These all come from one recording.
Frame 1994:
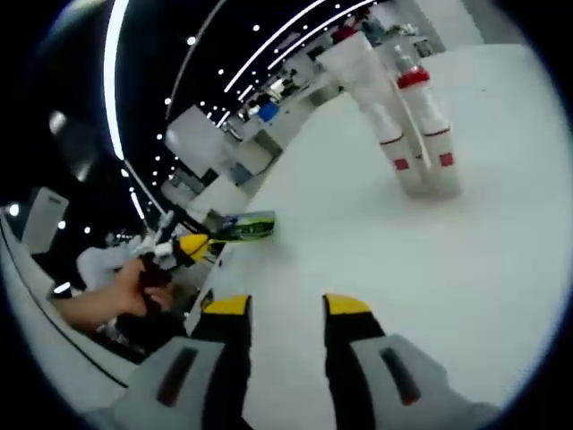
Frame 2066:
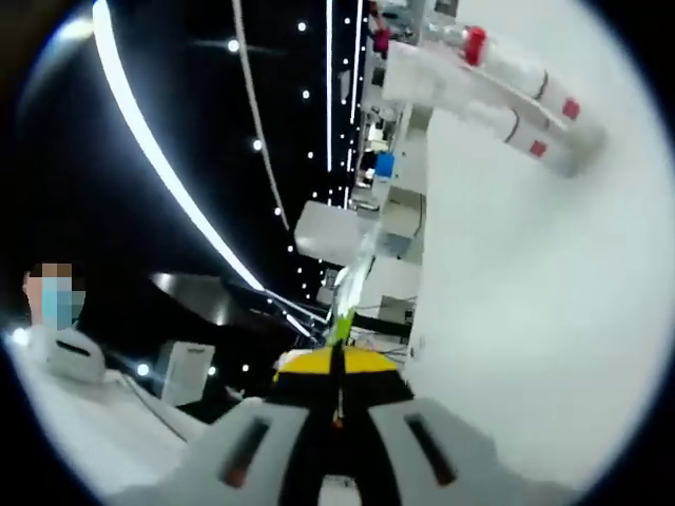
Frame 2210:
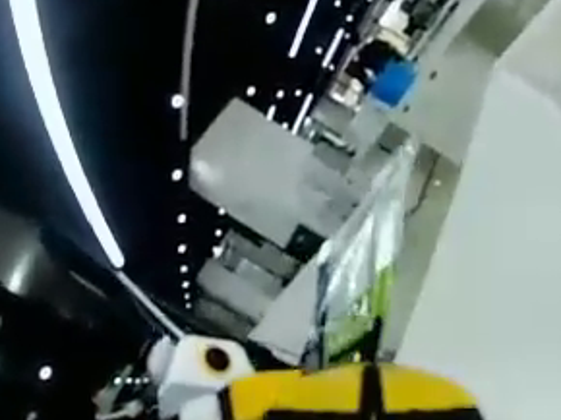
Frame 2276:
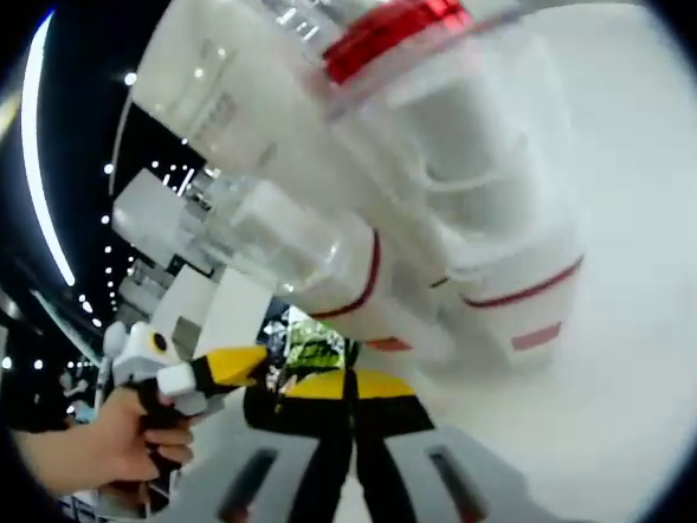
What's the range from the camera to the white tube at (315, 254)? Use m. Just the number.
0.06

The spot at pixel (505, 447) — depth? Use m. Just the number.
0.07

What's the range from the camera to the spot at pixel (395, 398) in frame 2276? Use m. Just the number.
0.08

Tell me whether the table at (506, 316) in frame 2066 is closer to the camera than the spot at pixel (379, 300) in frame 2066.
Yes.

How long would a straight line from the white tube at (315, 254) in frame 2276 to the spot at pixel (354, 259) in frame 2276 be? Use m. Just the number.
0.01

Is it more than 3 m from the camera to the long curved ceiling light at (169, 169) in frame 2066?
No.

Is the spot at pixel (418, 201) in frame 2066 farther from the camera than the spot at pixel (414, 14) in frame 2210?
No.

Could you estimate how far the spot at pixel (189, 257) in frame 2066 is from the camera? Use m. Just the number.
2.29

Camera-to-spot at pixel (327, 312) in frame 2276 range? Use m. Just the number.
0.07

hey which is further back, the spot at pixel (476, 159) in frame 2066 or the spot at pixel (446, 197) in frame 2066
spot at pixel (446, 197) in frame 2066

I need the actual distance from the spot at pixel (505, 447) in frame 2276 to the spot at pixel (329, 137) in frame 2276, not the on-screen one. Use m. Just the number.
0.13

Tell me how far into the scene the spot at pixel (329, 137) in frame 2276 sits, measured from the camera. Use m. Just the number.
0.06

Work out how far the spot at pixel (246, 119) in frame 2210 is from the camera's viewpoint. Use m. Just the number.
5.05

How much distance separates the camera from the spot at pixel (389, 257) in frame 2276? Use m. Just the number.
0.07

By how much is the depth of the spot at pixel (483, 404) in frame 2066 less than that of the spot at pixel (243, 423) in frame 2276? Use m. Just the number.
0.04

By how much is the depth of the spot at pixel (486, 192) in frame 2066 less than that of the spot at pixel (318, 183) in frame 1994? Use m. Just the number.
0.09

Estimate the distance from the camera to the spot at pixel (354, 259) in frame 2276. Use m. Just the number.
0.06

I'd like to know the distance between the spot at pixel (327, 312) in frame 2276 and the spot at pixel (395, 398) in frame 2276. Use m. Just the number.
0.04

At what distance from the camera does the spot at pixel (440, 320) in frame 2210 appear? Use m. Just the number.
0.48

